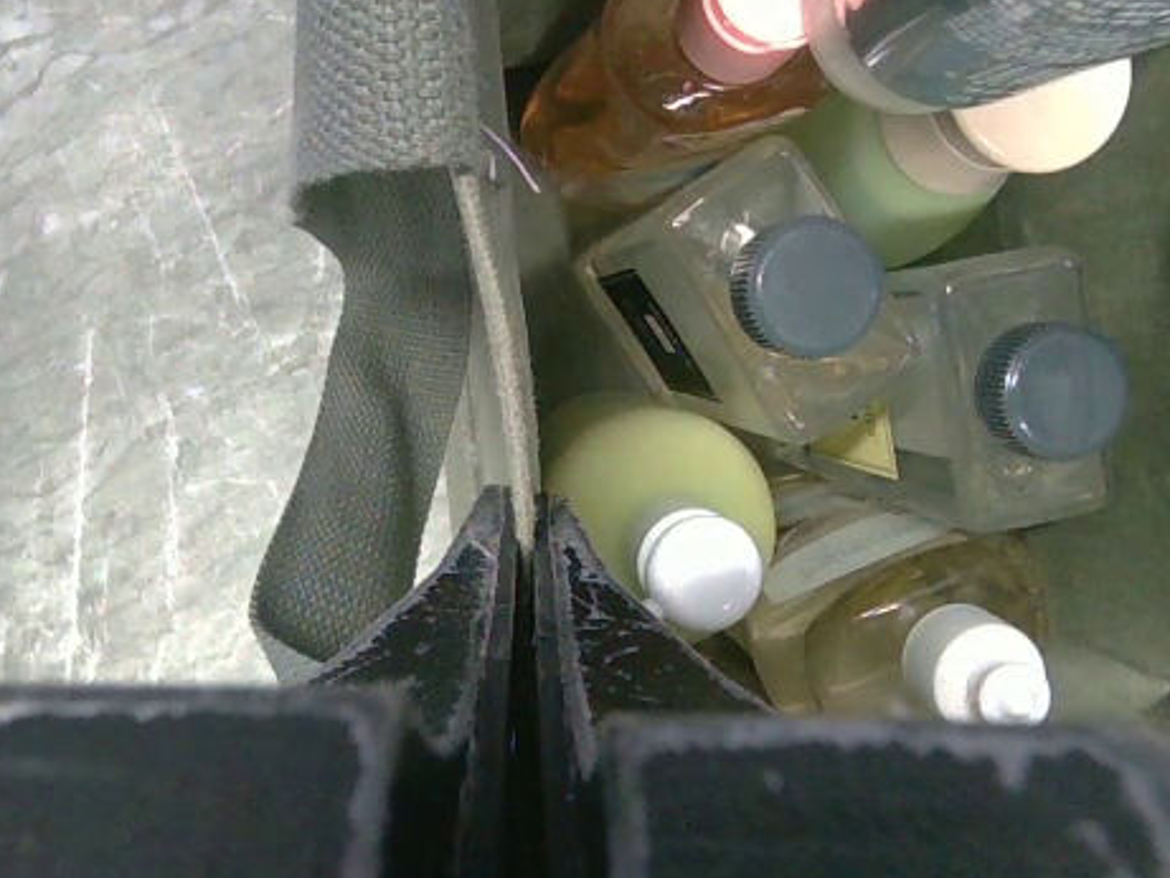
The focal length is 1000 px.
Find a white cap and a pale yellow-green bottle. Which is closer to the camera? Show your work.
White cap: pixel (973, 666), depth ≈ 24.2 cm
Pale yellow-green bottle: pixel (668, 491), depth ≈ 29.0 cm
Depths: 24.2 < 29.0
Closer: white cap
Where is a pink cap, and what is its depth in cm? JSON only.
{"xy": [739, 26], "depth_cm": 21.4}
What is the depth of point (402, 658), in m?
0.083
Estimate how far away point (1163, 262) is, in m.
0.277
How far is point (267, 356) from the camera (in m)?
0.407
